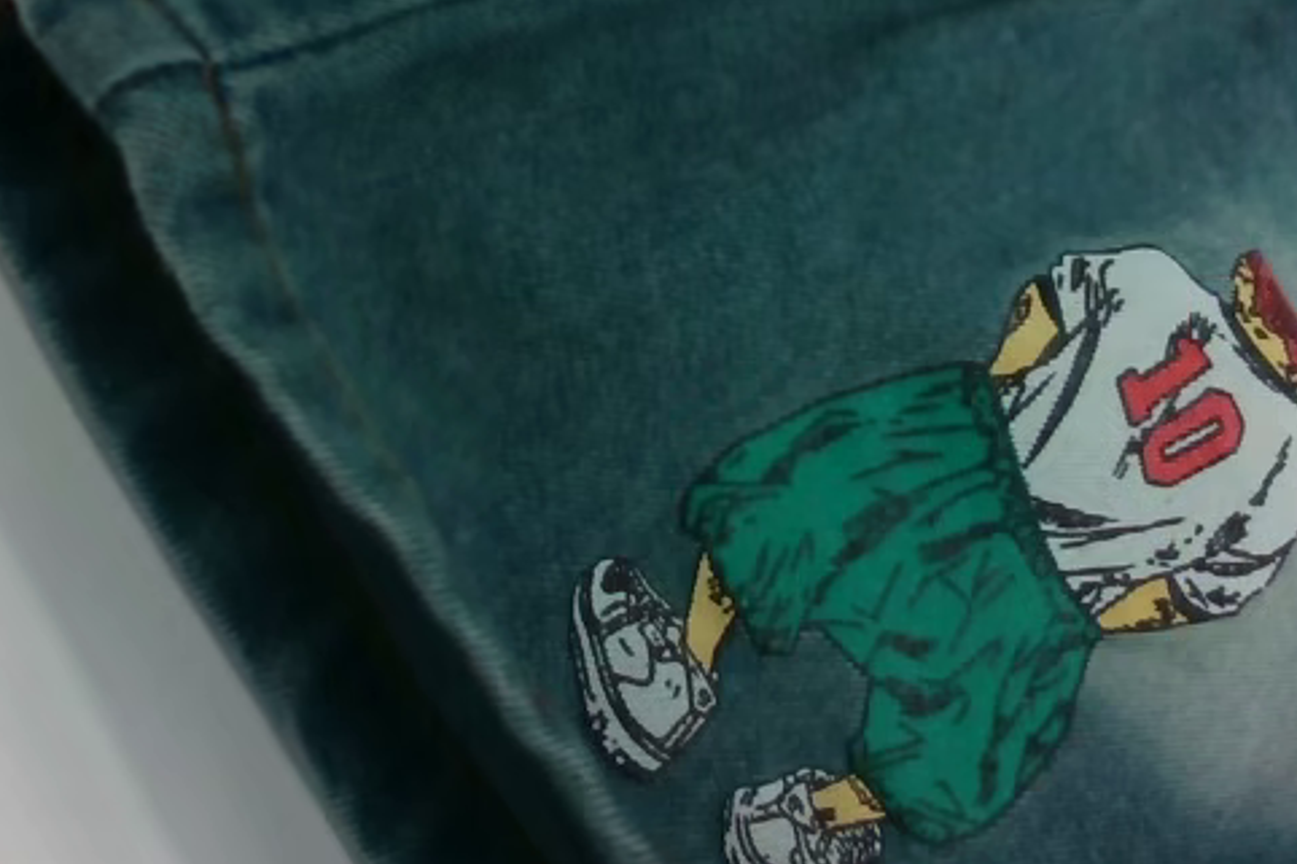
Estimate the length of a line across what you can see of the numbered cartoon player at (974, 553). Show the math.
True size ≈ 5.6 cm
Edge pixels: (838, 394), (1081, 678)
Apparent size = √((1081 - 838)² + (678 - 394)²) = 374 px
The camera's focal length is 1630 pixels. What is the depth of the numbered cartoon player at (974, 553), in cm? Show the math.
Depth = focal length · true size / apparent size = 1630 · 5.6 / 374 = 24.4 cm
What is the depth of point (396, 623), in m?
0.189
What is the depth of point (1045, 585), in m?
0.243
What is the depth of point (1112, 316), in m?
0.267
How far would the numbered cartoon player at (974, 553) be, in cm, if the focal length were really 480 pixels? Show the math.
Depth = focal length · true size / apparent size = 480 · 5.6 / 374 = 7.2 cm
